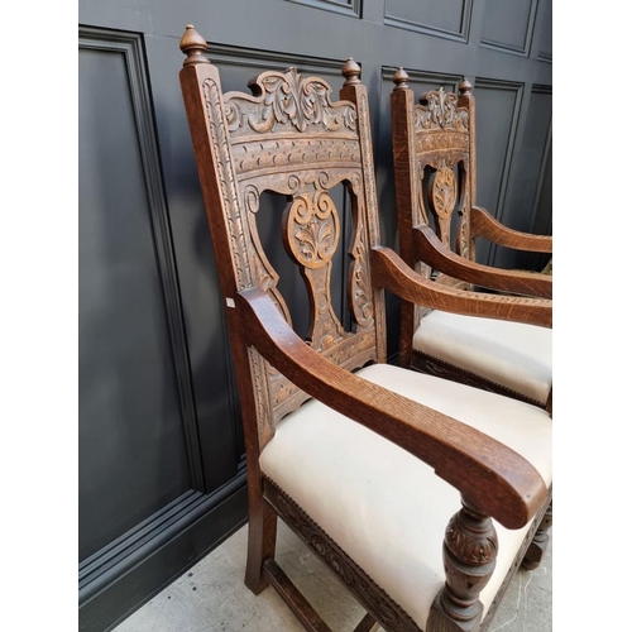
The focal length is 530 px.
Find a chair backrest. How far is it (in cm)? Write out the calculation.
Pixel: (310, 216)
Opposite edges: (264, 72), (306, 395)
Apparent span = sqrt((306 - 264)**2 + (395 - 72)**2) = 326 px
Real span ~ 62.1 cm
Distance from the camera = focal length * real span / apparent span = 530 * 62.1 / 326 = 101.0 cm
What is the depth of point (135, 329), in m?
1.086
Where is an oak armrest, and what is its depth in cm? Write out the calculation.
Pixel: (401, 420)
Opposite edges: (237, 306), (537, 508)
Apparent span = sqrt((537 - 237)**2 + (508 - 306)**2) = 362 px
Real span ~ 48.9 cm
Distance from the camera = focal length * real span / apparent span = 530 * 48.9 / 362 = 71.6 cm
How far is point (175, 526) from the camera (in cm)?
127.1
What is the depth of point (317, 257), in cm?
108.3
